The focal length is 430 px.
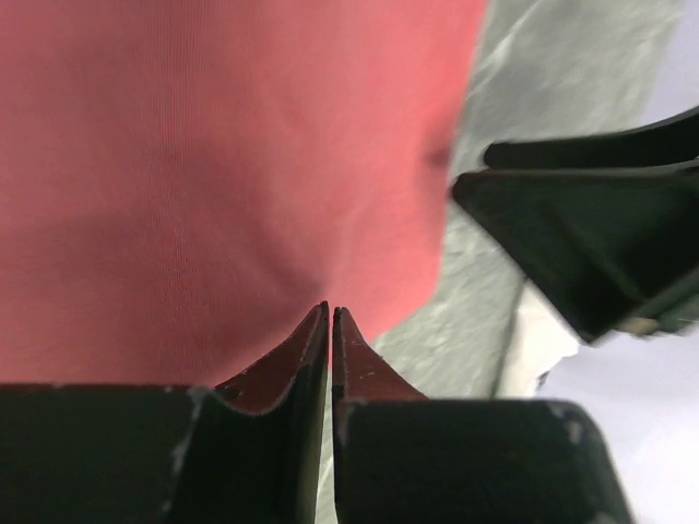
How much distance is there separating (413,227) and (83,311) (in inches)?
5.97

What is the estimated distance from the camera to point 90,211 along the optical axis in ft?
0.361

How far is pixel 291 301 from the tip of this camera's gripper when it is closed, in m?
0.029

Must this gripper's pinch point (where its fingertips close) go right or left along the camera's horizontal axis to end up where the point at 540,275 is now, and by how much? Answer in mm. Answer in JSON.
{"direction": "right", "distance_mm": 81}

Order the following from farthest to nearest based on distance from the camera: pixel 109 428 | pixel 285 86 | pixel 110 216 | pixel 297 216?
pixel 297 216 → pixel 285 86 → pixel 110 216 → pixel 109 428

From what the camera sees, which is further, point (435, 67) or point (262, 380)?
point (435, 67)

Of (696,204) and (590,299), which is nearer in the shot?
(696,204)

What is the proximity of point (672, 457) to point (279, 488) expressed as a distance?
0.795m

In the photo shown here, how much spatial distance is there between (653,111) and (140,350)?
63.2 centimetres

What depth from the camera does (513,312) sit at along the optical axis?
1.570 feet

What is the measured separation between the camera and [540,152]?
0.212 meters

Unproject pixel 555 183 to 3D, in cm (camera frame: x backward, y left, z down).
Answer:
(-15.9, -7.8, -3.0)

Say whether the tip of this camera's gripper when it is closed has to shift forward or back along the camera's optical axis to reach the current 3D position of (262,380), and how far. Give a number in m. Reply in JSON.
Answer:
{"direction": "back", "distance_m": 0.066}

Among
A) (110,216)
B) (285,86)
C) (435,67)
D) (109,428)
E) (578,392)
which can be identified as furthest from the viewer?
(578,392)

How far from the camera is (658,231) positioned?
146 mm

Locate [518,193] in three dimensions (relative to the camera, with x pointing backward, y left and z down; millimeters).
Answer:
(-165, -66, -27)

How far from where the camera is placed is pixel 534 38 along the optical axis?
275 millimetres

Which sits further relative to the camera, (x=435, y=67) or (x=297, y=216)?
(x=435, y=67)

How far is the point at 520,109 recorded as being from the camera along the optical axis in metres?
0.301

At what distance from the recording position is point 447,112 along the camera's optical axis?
0.211 metres

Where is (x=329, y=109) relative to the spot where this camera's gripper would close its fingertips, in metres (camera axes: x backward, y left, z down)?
(-0.005, 0.001, -0.074)

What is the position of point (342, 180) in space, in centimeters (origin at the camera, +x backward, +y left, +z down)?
(-17.3, 0.2, -3.4)

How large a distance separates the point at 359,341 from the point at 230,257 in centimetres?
6.0

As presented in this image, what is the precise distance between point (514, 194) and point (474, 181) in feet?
0.053

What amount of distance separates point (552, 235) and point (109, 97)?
152 mm

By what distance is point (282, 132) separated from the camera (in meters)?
0.141

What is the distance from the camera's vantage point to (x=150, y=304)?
0.431ft
